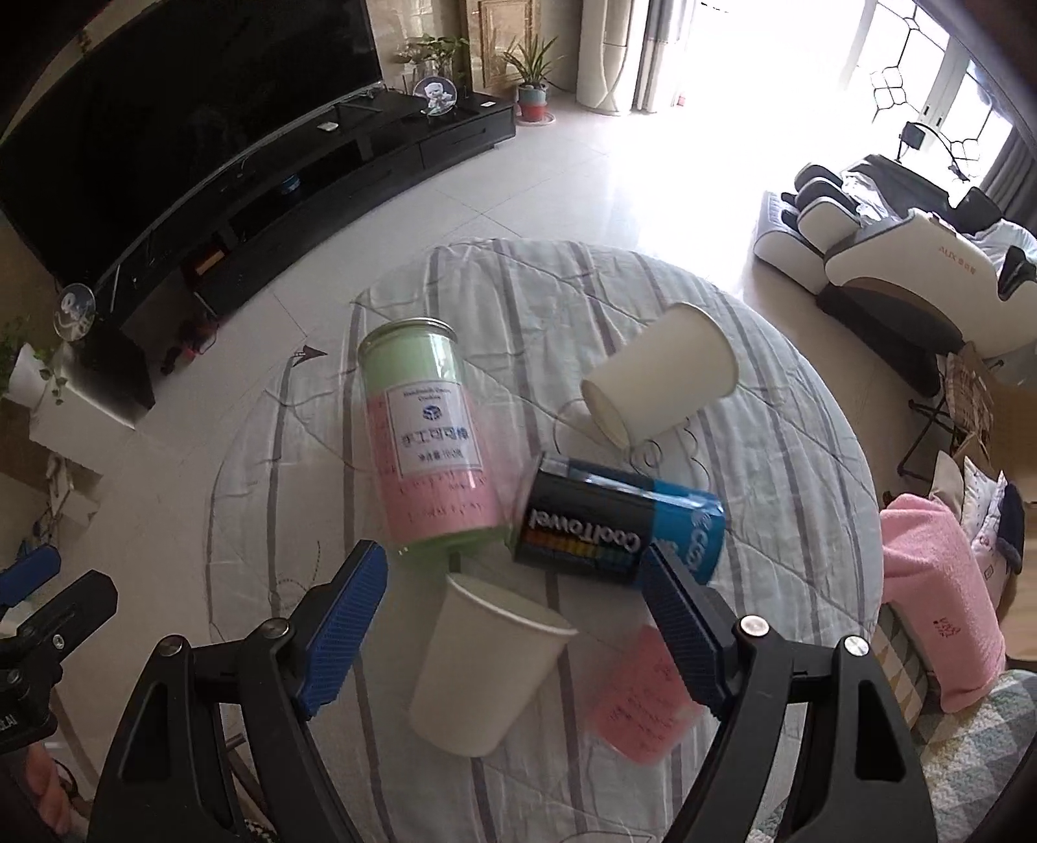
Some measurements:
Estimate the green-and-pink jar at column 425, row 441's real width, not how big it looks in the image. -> 5.8 cm
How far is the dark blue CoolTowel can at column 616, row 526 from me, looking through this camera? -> 18.7 cm
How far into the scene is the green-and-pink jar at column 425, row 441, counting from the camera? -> 19.8 cm
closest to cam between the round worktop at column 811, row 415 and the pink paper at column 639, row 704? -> the pink paper
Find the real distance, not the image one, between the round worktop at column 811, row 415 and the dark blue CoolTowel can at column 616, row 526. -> 22.4 cm
